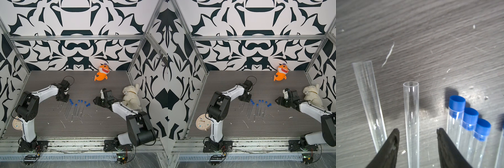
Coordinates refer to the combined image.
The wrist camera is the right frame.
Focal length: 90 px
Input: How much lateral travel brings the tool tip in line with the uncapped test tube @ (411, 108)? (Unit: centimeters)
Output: 0.4 left
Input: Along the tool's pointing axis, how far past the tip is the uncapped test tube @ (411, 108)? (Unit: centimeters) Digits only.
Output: 1.9
